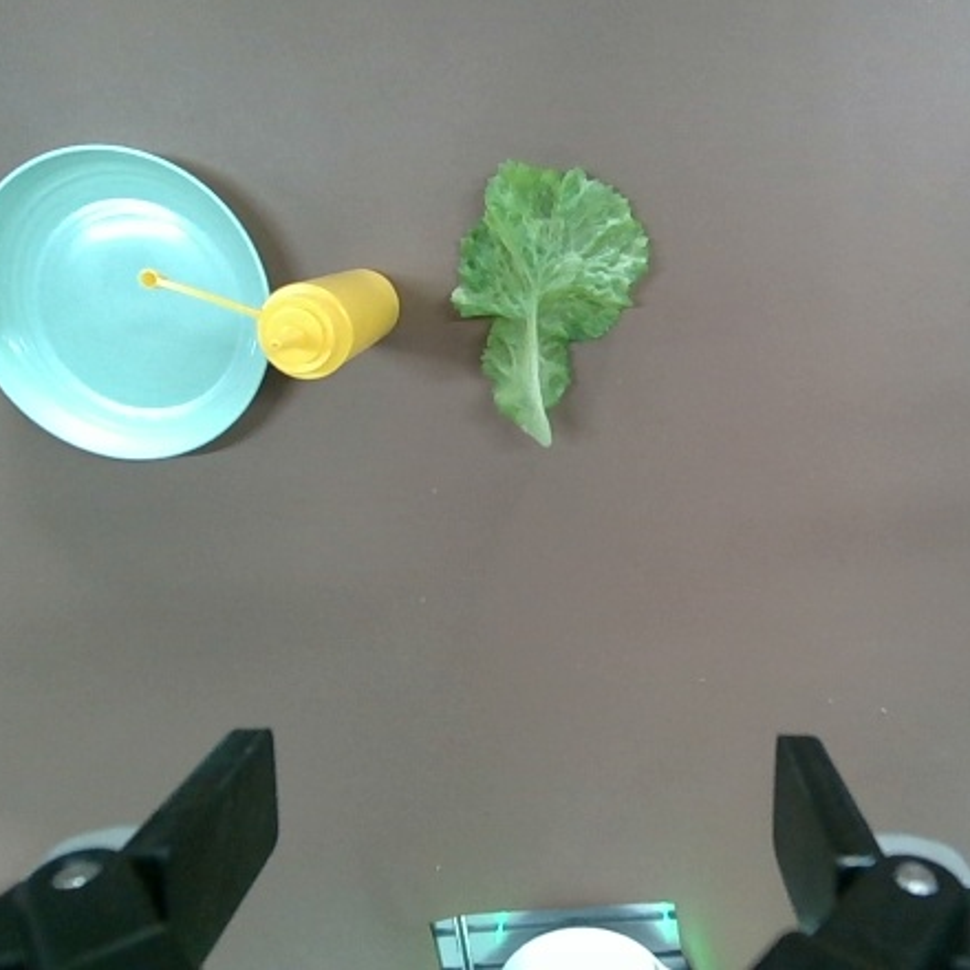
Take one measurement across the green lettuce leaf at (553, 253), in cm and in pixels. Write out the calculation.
Physical size ~ 13.7 cm
Edge pixels: (485, 371), (595, 182)
Apparent size = sqrt((595 - 485)**2 + (371 - 182)**2) = 219 px
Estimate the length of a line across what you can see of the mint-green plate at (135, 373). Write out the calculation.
Physical size ~ 19.9 cm
Edge pixels: (115, 146), (115, 457)
Apparent size = 457 - 146 = 311 px
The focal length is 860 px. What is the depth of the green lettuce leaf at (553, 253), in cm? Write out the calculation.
Distance from the camera = focal length * physical size / apparent size = 860 * 13.7 / 219 = 53.8 cm
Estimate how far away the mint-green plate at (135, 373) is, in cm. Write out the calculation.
Distance from the camera = focal length * physical size / apparent size = 860 * 19.9 / 311 = 55.0 cm
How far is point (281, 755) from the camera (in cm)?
65.1
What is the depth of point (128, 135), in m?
0.54
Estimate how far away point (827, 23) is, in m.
0.51
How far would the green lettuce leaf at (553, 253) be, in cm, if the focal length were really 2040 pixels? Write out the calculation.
Distance from the camera = focal length * physical size / apparent size = 2040 * 13.7 / 219 = 127.6 cm
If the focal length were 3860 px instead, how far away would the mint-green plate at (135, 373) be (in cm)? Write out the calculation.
Distance from the camera = focal length * physical size / apparent size = 3860 * 19.9 / 311 = 247.0 cm
